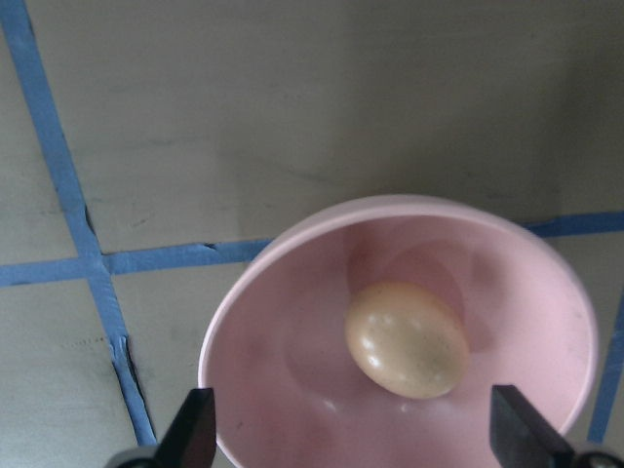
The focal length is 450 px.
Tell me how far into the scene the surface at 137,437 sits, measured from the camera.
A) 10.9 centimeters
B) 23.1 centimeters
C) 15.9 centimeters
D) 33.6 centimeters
B
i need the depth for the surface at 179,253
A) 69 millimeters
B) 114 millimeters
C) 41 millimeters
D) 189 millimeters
D
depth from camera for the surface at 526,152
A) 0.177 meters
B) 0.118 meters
A
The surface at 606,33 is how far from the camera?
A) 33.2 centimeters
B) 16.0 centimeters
B
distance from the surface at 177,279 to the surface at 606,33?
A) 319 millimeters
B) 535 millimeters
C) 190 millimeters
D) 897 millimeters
C
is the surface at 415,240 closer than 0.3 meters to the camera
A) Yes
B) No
A
